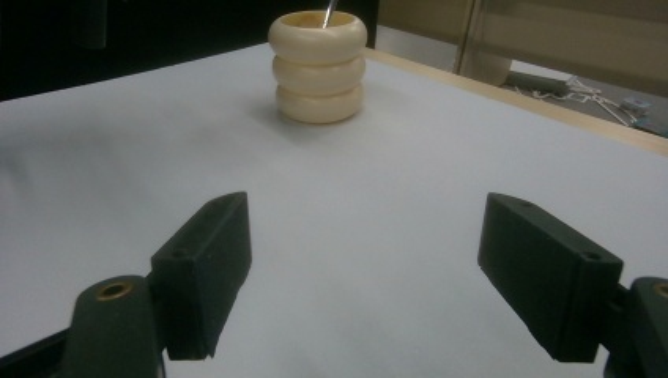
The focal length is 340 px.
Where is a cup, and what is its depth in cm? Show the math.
Position in the image: (319, 65)
Endpoints: (273, 67), (364, 67)
Size in the image = 364 - 273 = 91 px
Actual size: about 9.7 cm
Distance from the camera = focal length * actual size / size in the image = 340 * 9.7 / 91 = 36.2 cm
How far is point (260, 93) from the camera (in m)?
0.447
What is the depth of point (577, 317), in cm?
7.1
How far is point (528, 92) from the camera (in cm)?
214.6
